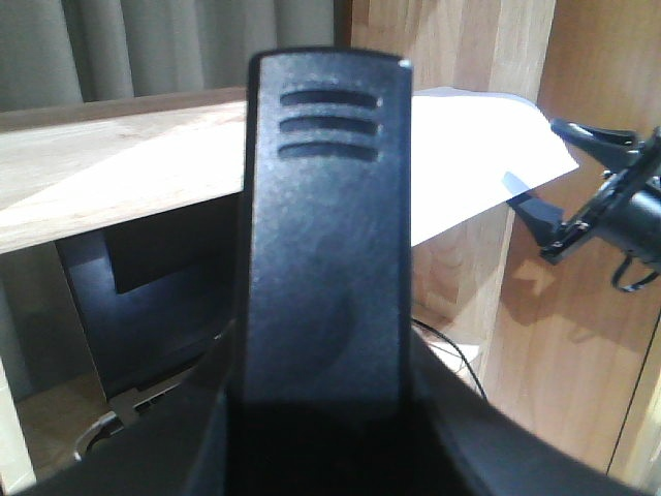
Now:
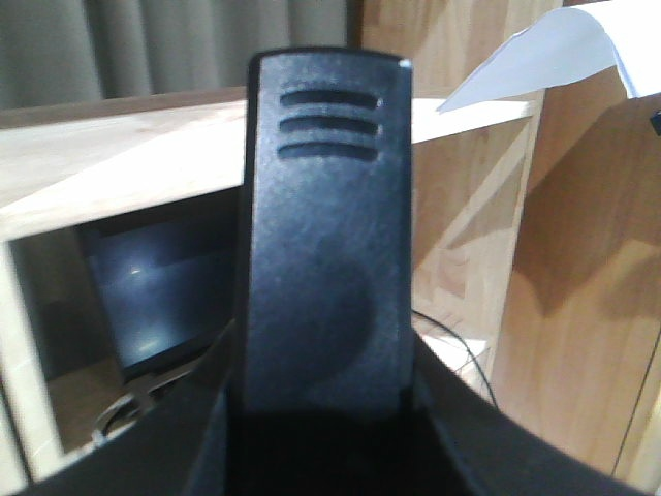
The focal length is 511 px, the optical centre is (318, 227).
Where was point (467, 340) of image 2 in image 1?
[460, 345]
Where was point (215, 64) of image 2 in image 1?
[199, 66]
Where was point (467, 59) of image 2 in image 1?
[458, 59]
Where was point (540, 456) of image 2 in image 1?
on the gripper
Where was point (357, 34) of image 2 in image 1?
[346, 34]
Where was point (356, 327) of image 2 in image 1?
moved
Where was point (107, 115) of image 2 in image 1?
[87, 119]
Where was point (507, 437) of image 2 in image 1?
on the gripper
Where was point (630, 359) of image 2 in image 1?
[623, 361]
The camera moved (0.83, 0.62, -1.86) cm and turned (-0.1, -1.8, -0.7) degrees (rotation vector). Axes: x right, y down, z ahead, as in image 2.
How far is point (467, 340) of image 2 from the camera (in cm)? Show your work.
Match in image 1: (460, 345)
Lens distortion: small
Without the rotation = (460, 345) rotated by (0.1, 1.8, 0.7) degrees = (476, 347)
Disparity in x = 476 - 467 = 9 px, too small to triangulate
Depth by eye ≈ 75.8 cm
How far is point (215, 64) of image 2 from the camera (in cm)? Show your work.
Match in image 1: (199, 66)
Lens distortion: small
Without the rotation = (199, 66) rotated by (0.1, 1.8, 0.7) degrees = (218, 65)
Disparity in x = 218 - 215 = 3 px, too small to triangulate
Depth by eye ≈ 72.6 cm
